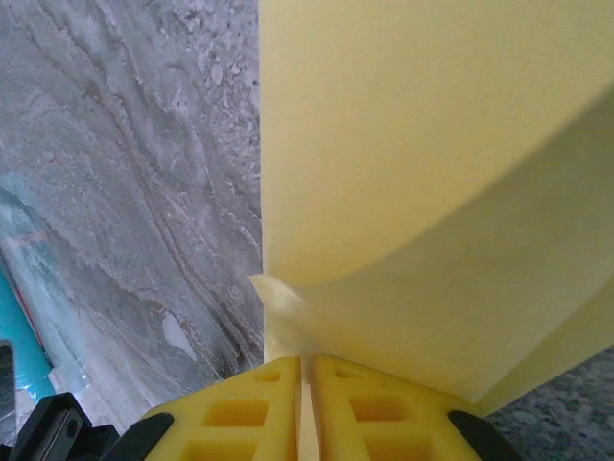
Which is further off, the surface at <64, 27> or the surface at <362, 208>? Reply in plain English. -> Seen from the camera, of the surface at <64, 27> and the surface at <362, 208> the further one is the surface at <64, 27>.
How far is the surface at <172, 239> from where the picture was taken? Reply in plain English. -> Along the camera's viewing axis, the surface at <172, 239> is 12.1 cm out.
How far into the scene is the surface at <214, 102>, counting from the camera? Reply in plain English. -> The camera depth at the surface at <214, 102> is 8.5 cm.
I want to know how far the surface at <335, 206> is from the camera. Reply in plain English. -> The distance from the camera to the surface at <335, 206> is 7.0 cm.
